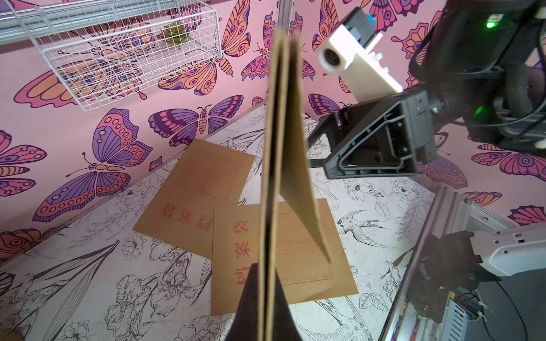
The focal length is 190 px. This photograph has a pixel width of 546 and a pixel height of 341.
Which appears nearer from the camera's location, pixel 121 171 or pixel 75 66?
pixel 75 66

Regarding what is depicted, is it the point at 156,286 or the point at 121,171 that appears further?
the point at 121,171

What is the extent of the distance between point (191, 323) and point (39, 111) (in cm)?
50.3

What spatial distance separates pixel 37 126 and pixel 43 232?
0.276 metres

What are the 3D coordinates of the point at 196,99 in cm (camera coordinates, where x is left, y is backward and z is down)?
(22.3, -63.2, -20.8)

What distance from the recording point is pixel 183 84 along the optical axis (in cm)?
57.3

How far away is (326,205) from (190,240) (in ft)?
1.299

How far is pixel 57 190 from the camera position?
46.4cm

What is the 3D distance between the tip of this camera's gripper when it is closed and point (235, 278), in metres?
0.415

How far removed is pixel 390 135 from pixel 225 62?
2.005ft

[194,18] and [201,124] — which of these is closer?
[194,18]

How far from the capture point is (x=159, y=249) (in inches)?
19.03

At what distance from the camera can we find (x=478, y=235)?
1.255 ft

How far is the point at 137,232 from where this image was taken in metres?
0.504

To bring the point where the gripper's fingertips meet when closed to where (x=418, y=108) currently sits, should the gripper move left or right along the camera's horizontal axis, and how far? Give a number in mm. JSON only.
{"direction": "right", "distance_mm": 134}

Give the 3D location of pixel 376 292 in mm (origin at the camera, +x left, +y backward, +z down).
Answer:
(-270, -459, 281)

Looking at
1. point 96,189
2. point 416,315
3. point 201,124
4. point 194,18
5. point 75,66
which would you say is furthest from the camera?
point 201,124

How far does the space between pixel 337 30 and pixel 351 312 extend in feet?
1.681

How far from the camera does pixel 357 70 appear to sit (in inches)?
7.72

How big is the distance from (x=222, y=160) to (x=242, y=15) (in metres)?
0.436

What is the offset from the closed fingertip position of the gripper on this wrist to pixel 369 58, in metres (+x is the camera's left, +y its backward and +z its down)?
(-0.101, -0.089, -0.148)

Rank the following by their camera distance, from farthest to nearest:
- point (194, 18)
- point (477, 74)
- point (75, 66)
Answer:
point (194, 18), point (75, 66), point (477, 74)

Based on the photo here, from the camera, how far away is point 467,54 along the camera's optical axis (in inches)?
6.94

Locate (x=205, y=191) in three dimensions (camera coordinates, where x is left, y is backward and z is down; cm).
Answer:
(17.9, -58.5, 6.8)

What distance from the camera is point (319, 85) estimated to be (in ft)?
2.530

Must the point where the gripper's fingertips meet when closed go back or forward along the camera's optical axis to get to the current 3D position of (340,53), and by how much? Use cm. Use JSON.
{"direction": "forward", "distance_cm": 9.0}

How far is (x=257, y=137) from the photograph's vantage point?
0.742 m
